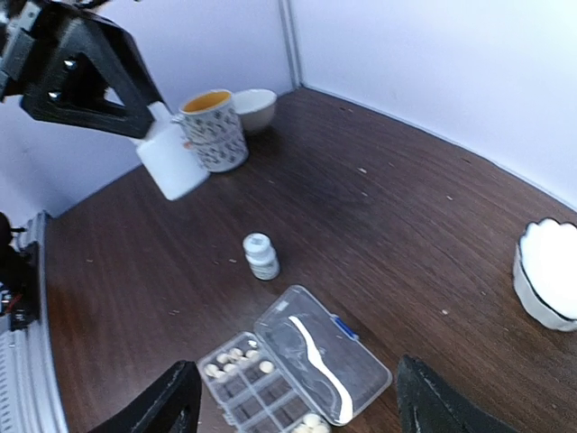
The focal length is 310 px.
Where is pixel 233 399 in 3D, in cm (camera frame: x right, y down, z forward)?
(-5.6, 17.2, 24.6)

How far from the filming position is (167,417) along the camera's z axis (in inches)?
2.75

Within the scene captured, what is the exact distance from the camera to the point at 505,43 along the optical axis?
334mm

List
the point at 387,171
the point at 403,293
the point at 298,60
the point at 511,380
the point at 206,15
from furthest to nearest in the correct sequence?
the point at 298,60 > the point at 206,15 > the point at 387,171 > the point at 403,293 > the point at 511,380

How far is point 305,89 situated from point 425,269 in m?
0.56

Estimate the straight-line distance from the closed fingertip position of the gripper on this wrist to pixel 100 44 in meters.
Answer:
0.18

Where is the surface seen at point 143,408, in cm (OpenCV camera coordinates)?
(-3.8, 5.0, 6.1)

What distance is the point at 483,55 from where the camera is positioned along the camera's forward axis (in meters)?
0.38

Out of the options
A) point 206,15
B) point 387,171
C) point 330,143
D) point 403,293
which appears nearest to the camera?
point 403,293

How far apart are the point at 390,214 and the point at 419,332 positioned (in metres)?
0.17

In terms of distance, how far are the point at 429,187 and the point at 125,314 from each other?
44.6cm

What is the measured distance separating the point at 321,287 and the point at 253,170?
253 millimetres

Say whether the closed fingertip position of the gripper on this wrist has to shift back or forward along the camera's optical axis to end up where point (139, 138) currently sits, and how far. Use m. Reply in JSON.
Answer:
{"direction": "forward", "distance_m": 0.070}

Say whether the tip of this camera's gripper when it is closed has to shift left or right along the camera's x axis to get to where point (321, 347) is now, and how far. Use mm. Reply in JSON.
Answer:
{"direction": "right", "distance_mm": 25}

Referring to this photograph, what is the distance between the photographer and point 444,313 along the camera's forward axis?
278mm

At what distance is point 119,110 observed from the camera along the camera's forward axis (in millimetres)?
157

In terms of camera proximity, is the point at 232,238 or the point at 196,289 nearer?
the point at 196,289

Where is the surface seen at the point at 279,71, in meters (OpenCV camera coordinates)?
(-0.034, -0.380, 0.758)

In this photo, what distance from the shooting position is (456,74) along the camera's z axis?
434 mm

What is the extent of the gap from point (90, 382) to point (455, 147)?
0.64 m

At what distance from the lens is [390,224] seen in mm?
376

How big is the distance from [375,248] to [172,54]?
565mm

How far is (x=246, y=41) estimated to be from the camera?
2.141 ft

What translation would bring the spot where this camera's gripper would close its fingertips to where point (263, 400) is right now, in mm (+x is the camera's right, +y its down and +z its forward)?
(-28, 115, 150)

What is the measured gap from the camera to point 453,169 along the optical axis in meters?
0.44

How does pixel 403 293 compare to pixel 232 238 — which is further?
pixel 232 238

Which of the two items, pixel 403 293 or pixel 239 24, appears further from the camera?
pixel 239 24
